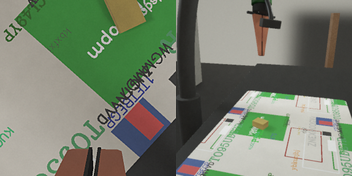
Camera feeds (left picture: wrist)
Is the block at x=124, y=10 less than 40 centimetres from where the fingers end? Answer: yes
